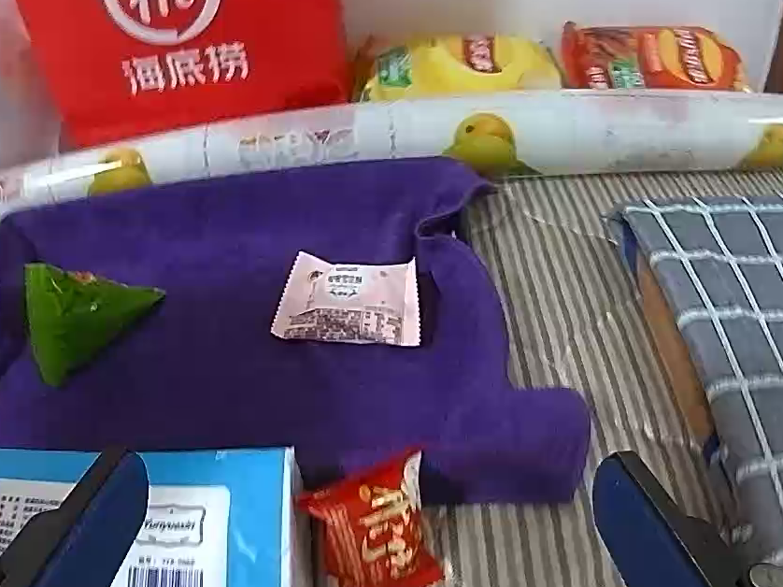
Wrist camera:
Question: For a robot that picked up the red snack pack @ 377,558, which way would it carry it to reach the purple fleece cloth @ 201,373, left or right in the frame?
Answer: left

Question: Relative position in the image: is the green foil snack pouch right or left of the red snack pack?
Answer: left

Question: At a 68 millimeters opening, is the pink snowflake-crisp packet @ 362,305 too wide for the gripper fingers?
Answer: no

